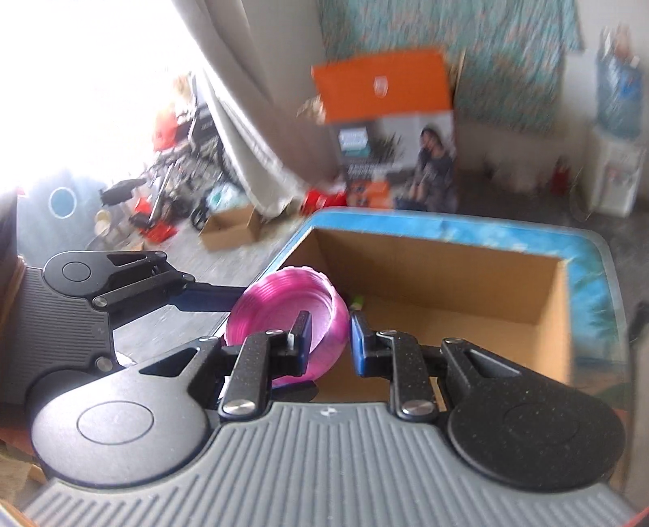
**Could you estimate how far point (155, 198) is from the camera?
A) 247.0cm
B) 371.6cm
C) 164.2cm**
C) 164.2cm

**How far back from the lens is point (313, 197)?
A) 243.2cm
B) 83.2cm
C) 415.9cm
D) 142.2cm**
D) 142.2cm

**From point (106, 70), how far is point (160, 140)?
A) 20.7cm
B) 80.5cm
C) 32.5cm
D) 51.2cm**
B) 80.5cm

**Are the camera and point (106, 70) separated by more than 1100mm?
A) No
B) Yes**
B) Yes

